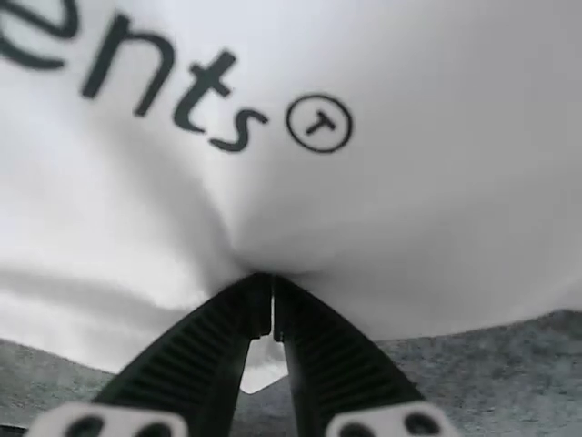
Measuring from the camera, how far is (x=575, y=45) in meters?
0.08

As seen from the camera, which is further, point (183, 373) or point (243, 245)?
point (243, 245)

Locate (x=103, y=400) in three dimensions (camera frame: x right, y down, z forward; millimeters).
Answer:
(-35, 35, 79)

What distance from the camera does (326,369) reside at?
92mm

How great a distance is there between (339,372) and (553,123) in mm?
72

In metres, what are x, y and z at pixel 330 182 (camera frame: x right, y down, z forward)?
(0.011, -0.008, 0.106)

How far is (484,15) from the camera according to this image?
77 mm

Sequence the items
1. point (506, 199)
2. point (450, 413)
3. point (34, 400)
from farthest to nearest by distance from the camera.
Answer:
point (34, 400), point (450, 413), point (506, 199)

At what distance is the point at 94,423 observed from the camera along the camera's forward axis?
71 mm

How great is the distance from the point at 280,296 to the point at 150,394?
4.7 centimetres

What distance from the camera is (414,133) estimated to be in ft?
0.31

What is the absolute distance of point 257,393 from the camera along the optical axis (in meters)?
0.20

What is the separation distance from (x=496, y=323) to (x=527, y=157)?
0.07 m

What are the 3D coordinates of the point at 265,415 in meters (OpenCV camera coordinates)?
(-0.011, 0.107, 0.221)

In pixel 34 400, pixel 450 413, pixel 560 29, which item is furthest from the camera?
pixel 34 400

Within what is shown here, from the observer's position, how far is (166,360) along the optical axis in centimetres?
9.1

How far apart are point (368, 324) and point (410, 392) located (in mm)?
58

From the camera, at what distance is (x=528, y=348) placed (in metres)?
0.15

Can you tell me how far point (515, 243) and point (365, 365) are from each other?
0.192 feet

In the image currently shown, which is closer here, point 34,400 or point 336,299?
point 336,299

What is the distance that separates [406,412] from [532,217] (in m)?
0.07

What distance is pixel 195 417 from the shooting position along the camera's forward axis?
0.08 meters

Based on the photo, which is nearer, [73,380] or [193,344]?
[193,344]
